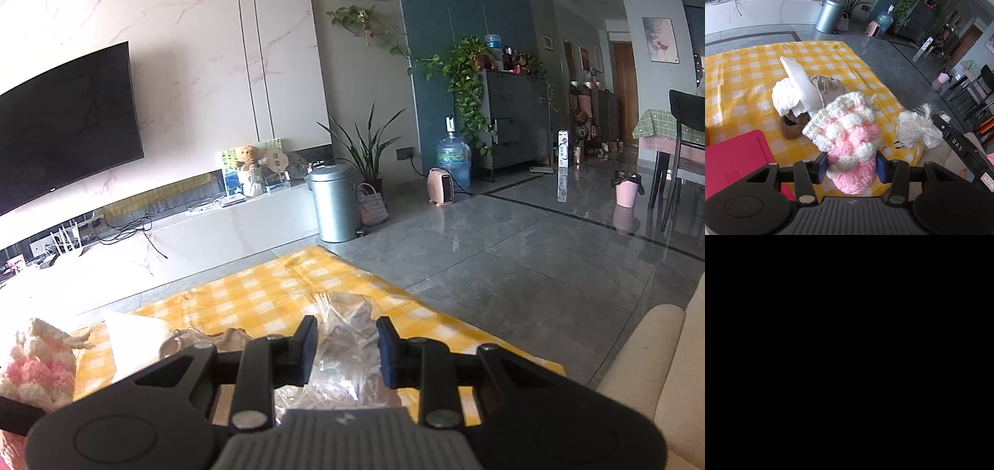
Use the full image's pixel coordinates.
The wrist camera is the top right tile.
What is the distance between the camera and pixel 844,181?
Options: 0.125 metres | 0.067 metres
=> 0.125 metres
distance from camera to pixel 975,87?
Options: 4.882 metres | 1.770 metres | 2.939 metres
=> 1.770 metres
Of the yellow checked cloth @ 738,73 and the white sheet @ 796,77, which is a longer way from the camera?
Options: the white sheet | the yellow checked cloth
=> the yellow checked cloth
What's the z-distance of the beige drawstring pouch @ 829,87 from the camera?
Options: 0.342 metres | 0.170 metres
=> 0.342 metres
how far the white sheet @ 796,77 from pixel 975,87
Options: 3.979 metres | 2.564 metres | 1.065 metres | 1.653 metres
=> 2.564 metres
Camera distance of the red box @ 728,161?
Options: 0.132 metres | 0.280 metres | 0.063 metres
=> 0.132 metres
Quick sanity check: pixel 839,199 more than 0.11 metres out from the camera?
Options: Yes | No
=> No
